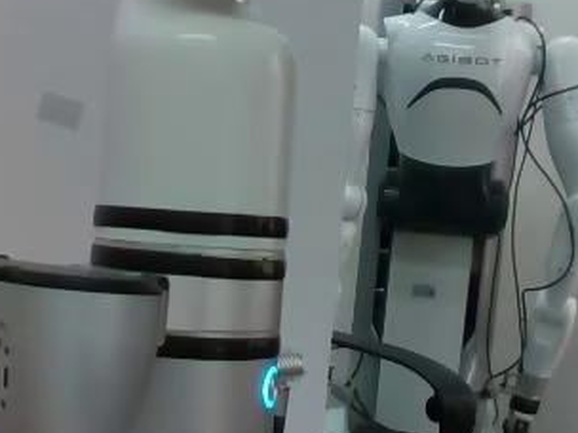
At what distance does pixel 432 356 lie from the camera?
2.551 metres

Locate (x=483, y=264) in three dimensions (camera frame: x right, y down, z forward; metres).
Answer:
(0.409, 0.103, 2.482)

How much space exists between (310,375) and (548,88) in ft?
5.375

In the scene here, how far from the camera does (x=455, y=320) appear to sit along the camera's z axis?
8.255 feet

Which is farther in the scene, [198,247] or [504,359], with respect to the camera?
[504,359]

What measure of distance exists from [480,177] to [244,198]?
6.783ft

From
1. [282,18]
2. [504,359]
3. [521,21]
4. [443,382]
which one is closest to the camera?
[282,18]

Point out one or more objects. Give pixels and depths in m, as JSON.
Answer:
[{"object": "humanoid", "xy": [468, 94], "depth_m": 2.336}]

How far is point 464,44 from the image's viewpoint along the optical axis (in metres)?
2.327

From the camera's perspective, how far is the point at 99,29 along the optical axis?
2.622ft

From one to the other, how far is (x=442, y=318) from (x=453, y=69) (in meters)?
0.548

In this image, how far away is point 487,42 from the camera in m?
2.324

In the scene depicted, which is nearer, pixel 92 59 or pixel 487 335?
pixel 92 59

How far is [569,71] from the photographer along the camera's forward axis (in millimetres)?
2317

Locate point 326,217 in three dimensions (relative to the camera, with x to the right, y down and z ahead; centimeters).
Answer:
(2.6, 0.1, 80.8)

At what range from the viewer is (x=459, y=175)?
7.828ft

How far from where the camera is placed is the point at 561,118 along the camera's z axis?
2320 mm

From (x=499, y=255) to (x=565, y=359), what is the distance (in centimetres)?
51.9
